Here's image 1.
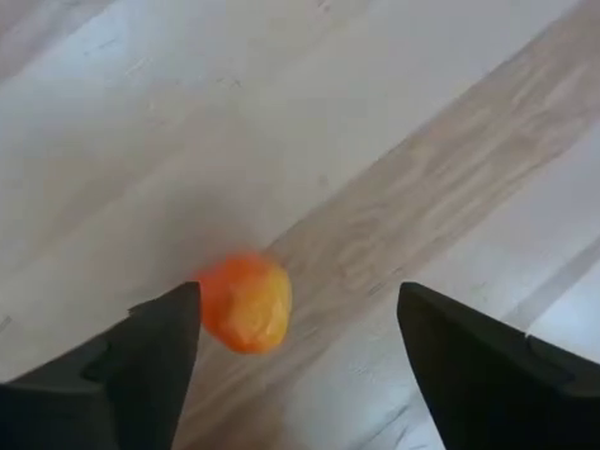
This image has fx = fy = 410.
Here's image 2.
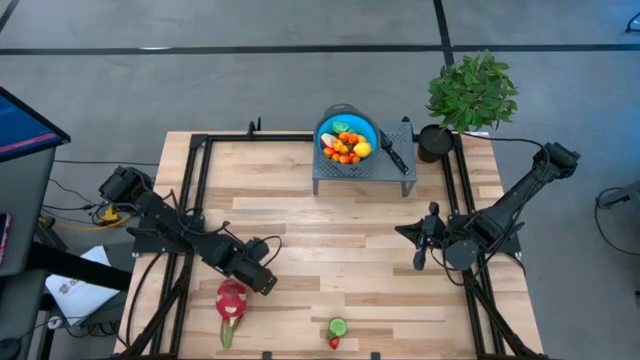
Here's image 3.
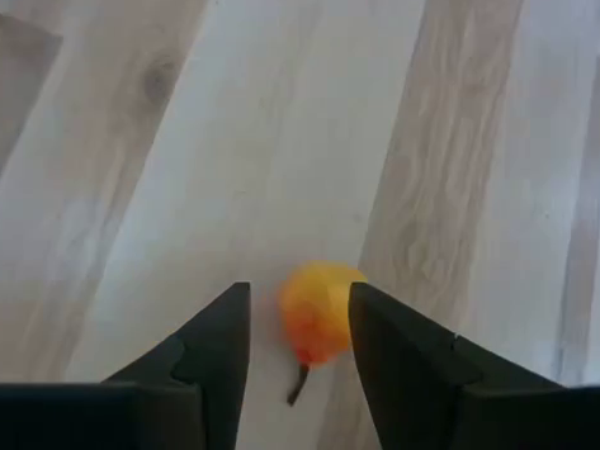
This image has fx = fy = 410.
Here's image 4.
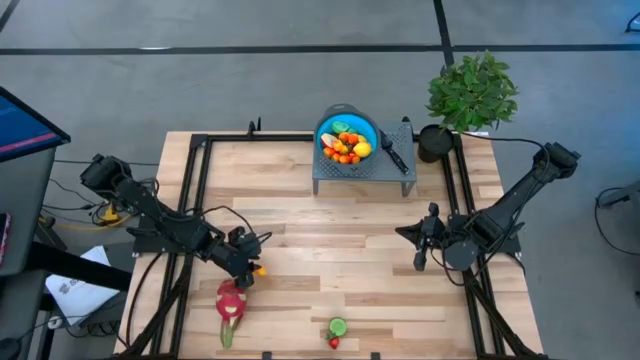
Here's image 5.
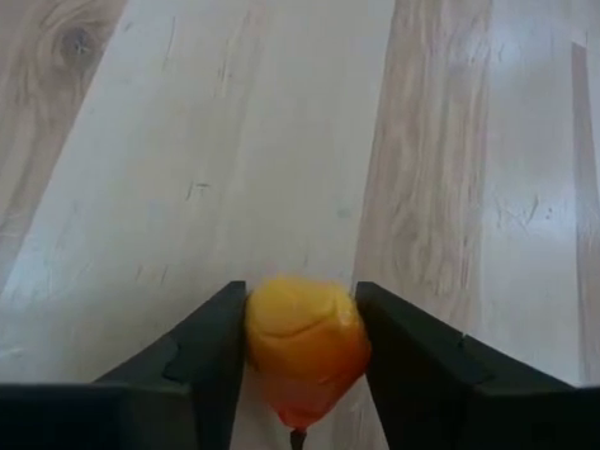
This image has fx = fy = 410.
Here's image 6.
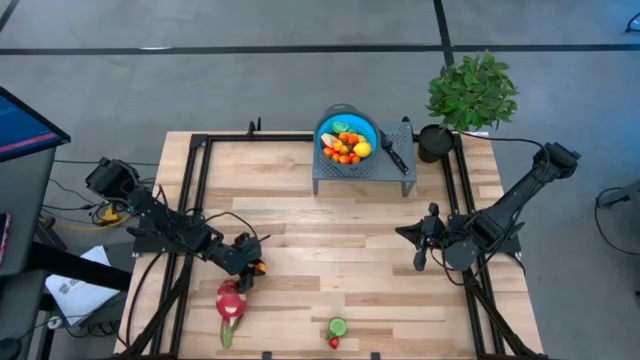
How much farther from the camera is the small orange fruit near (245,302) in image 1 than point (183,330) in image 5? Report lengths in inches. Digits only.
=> 1.7
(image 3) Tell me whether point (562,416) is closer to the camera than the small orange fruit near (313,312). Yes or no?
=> yes
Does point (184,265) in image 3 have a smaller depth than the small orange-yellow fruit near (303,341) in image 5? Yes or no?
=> no
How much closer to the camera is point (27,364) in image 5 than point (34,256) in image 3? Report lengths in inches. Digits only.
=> 1.7
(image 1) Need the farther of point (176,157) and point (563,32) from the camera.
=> point (563,32)
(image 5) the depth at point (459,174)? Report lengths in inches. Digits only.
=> 5.9
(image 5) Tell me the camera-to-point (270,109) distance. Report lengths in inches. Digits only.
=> 5.1
